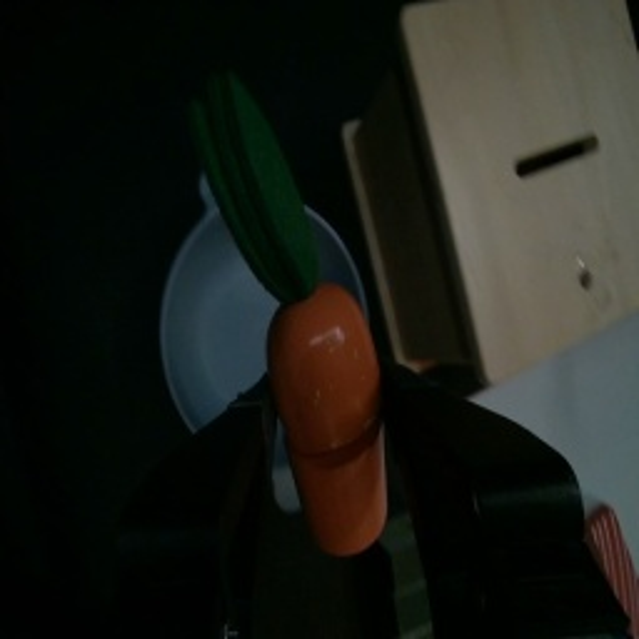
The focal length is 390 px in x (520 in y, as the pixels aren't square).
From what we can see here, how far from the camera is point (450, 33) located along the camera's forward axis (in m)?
0.196

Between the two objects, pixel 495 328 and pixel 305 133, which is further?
pixel 305 133

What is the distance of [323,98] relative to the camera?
0.907 feet

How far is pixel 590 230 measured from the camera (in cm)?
20.1

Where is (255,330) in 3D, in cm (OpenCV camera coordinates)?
(-4.3, 0.4, 25.7)

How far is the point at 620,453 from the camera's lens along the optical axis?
0.309 metres

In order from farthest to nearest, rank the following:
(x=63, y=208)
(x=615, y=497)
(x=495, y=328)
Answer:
(x=615, y=497) > (x=63, y=208) > (x=495, y=328)

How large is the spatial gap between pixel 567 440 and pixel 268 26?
321mm

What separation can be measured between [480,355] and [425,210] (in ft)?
0.210

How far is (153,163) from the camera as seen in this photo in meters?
0.252

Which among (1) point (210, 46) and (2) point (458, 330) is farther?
(1) point (210, 46)

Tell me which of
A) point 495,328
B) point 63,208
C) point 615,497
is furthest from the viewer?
point 615,497

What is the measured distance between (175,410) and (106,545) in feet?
0.235

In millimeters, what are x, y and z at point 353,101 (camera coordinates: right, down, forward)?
(23, -120, 281)

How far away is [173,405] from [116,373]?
0.124ft

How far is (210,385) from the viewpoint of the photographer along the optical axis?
249 mm

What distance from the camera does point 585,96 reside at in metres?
0.207

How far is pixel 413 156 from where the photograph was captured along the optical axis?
0.208 meters

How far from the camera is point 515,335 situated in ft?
0.613

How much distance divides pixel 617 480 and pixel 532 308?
0.201m

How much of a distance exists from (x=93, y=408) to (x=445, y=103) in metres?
0.238

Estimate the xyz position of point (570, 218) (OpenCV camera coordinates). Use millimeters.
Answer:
(128, -40, 199)
